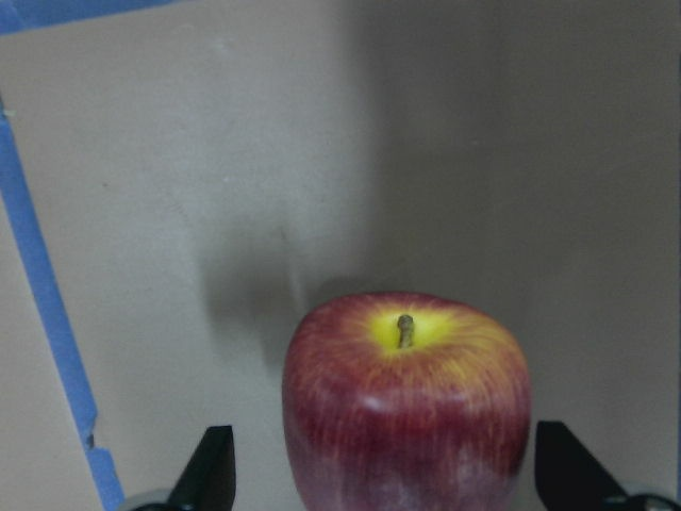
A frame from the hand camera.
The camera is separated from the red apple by 123 mm.
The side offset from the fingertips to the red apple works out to 3 mm to the right.
